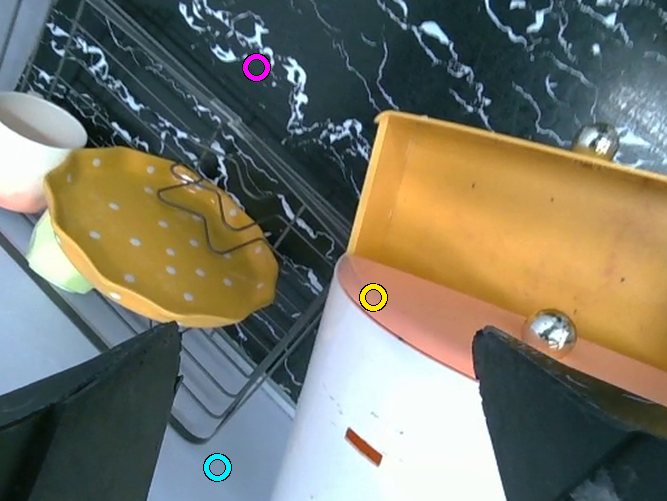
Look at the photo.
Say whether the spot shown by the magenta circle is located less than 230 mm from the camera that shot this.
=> No.
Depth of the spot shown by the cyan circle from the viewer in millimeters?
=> 453
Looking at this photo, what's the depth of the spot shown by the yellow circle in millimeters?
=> 232
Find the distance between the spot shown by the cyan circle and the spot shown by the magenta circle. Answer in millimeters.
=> 369
